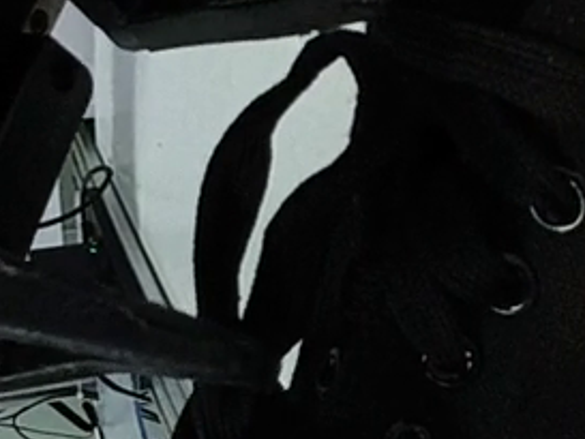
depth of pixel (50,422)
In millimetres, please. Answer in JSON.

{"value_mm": 835}

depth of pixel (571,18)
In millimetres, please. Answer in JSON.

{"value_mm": 76}

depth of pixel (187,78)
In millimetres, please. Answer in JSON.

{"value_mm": 368}

